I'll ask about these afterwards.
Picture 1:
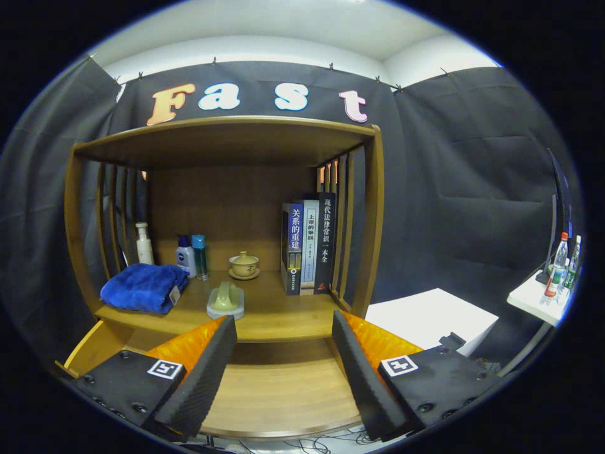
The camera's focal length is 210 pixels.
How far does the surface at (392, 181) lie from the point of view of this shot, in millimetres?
1174 mm.
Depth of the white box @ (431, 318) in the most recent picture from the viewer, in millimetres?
531 mm.
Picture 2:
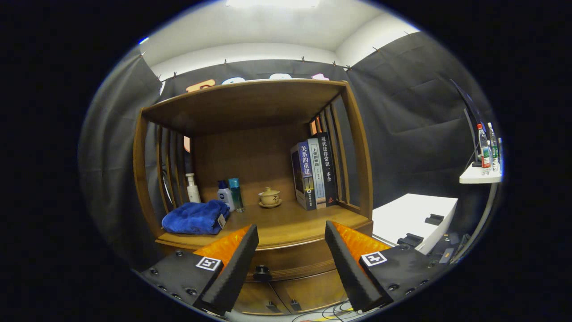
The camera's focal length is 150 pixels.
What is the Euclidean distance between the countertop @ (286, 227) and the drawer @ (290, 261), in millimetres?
107 mm.
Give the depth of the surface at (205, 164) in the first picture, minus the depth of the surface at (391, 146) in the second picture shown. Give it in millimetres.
-483 mm.
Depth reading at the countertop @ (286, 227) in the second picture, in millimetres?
347 mm.
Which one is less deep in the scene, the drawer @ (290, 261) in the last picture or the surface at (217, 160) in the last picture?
The drawer @ (290, 261) in the last picture.
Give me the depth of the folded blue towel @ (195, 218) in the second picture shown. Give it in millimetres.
300 mm.
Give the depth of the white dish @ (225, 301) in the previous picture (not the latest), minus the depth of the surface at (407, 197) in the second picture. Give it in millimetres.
-288 mm.
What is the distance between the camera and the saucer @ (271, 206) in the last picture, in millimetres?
540 mm.
